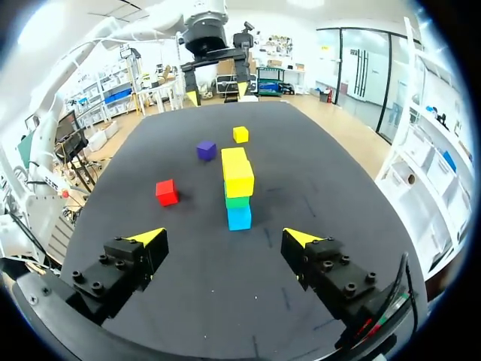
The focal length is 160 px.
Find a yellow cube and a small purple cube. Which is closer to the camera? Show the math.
Yellow cube: at (237, 173), depth ≈ 17.1 cm
Small purple cube: at (206, 148), depth ≈ 32.6 cm
Comparison: 17.1 < 32.6
Closer to the camera: yellow cube
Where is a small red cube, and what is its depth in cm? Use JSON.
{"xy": [166, 192], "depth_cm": 23.8}
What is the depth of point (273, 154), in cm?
35.1
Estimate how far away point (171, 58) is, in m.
3.005
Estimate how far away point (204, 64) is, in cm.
26.6
